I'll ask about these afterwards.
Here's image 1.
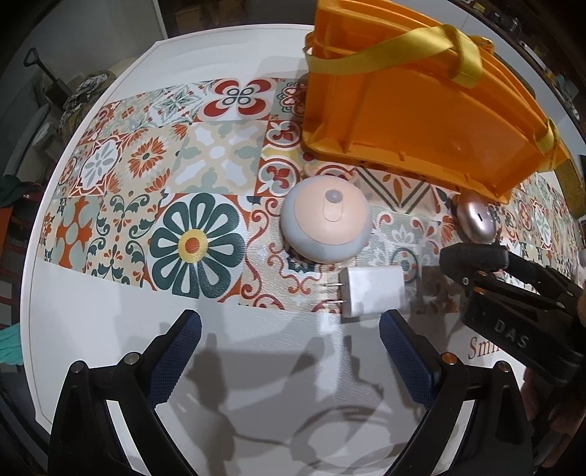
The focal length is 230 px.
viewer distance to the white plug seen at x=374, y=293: 151 mm.
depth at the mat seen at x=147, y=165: 201 mm.
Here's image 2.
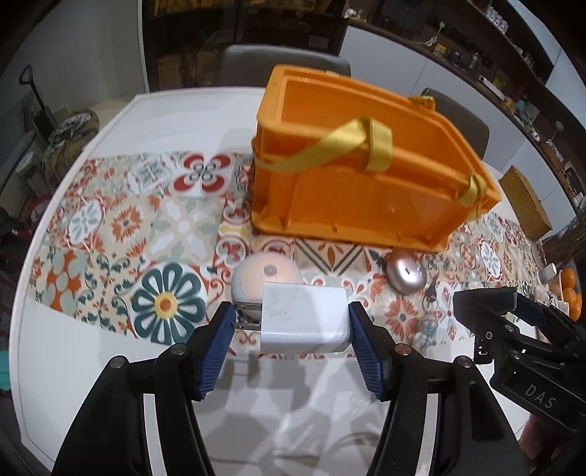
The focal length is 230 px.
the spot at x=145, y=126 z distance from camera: 354 mm.
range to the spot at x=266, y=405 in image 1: 147 mm.
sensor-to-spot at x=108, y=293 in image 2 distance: 200 mm.
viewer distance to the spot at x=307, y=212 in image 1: 157 mm.
